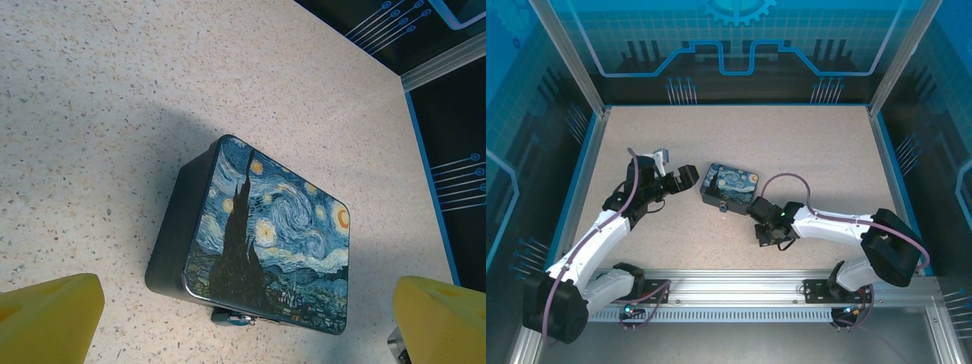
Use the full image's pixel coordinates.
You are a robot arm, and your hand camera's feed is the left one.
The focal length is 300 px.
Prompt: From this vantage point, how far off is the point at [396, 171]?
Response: 60.6 cm

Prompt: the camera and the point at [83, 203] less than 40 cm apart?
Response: yes

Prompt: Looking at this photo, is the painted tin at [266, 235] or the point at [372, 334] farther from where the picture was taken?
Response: the point at [372, 334]

